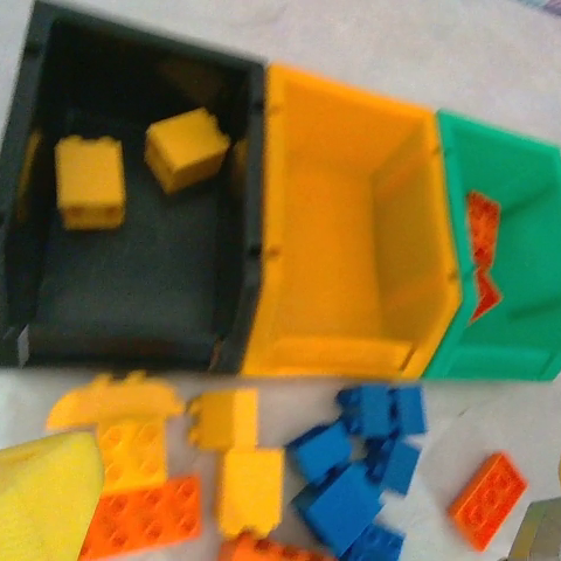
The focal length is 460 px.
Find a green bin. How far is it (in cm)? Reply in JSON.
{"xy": [533, 269], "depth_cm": 36.5}
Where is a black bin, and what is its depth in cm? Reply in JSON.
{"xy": [134, 281], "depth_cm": 27.9}
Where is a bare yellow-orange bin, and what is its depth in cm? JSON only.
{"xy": [333, 246], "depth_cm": 34.1}
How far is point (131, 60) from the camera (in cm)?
25.6
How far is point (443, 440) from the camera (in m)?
0.333
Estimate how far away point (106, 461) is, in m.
0.215
